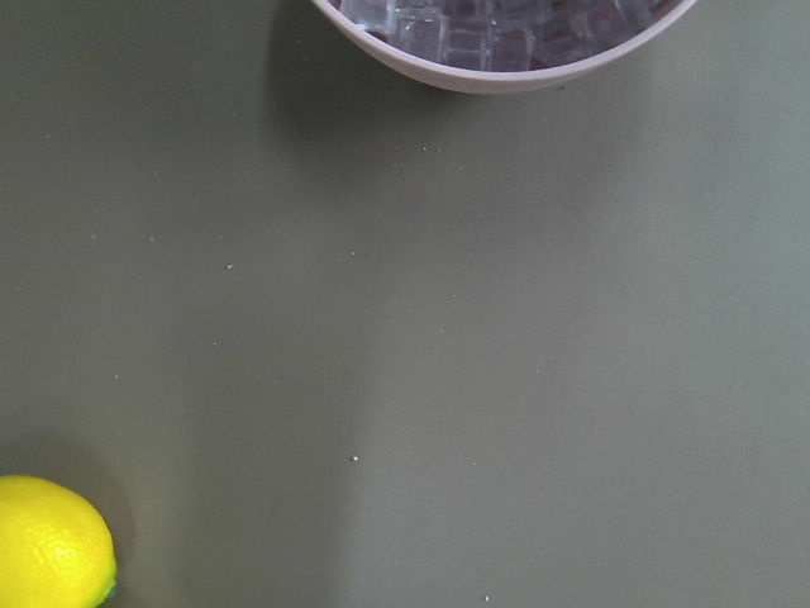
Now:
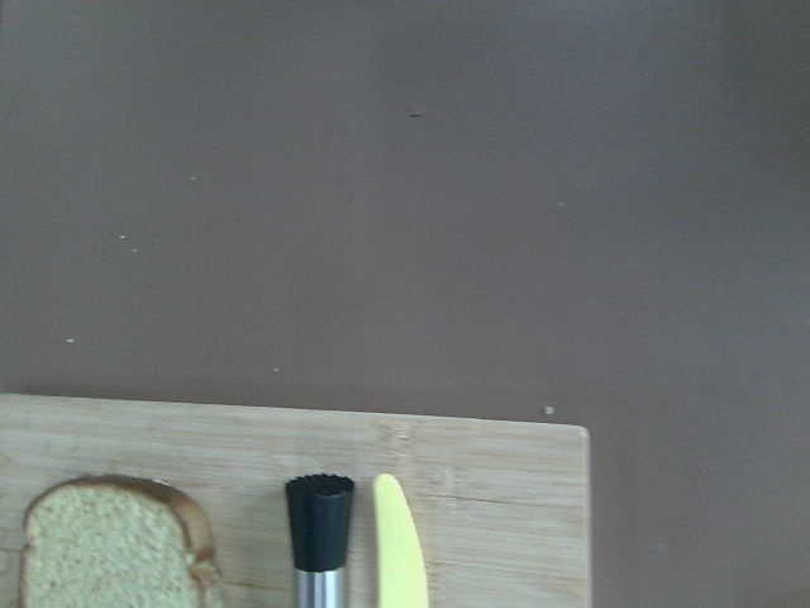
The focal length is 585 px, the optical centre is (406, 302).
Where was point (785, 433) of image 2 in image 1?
[57, 319]
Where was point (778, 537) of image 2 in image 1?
[36, 397]
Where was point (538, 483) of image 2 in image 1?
out of view
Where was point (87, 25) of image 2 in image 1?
out of view
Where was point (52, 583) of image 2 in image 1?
out of view
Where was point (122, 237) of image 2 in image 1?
out of view
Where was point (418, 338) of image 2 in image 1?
out of view
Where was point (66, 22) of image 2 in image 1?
out of view
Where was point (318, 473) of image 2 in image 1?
out of view
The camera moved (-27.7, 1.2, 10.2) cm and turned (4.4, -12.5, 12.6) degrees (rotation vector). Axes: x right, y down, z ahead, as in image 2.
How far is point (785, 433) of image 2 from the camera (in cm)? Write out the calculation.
Same point in image 1: (57, 319)
Lens distortion: small
Corrected for the turn = (57, 319) rotated by (-4.4, 12.5, -12.6) degrees = (224, 416)
Disparity in x = 224 - 785 = -561 px
Pixels from centre = 224 - 406 = -182 px
Depth = (focal length * move right - pixels from centre * move ahead) / disparity = (585 * (-27.7) - (-182) * 10.2) / (-561) = (-16204.5 - (-1856.4)) / (-561) = -14348.1 / (-561) = 25.6 cm
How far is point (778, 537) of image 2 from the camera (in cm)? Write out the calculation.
Same point in image 1: (36, 397)
Lens distortion: small
Corrected for the turn = (36, 397) rotated by (-4.4, 12.5, -12.6) degrees = (220, 491)
Disparity in x = 220 - 778 = -558 px
Pixels from centre = 220 - 406 = -186 px
Depth = (focal length * move right - pixels from centre * move ahead) / disparity = (585 * (-27.7) - (-186) * 10.2) / (-558) = (-16204.5 - (-1897.2)) / (-558) = -14307.3 / (-558) = 25.6 cm
